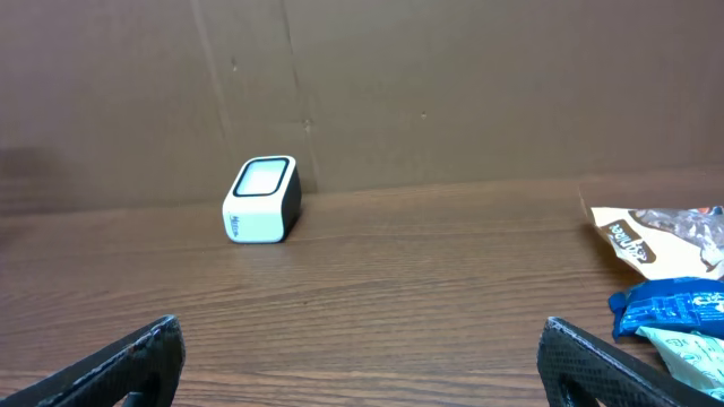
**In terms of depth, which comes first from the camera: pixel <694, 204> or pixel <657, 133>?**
The nearer one is pixel <694, 204>.

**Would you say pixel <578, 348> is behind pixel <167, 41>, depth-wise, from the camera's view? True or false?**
False

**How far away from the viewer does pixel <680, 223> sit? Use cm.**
Maybe 38.1 centimeters.

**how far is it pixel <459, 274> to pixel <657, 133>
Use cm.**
Around 42.2 centimeters, point to point.

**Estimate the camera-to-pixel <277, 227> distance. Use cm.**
About 50.9 centimeters from the camera.

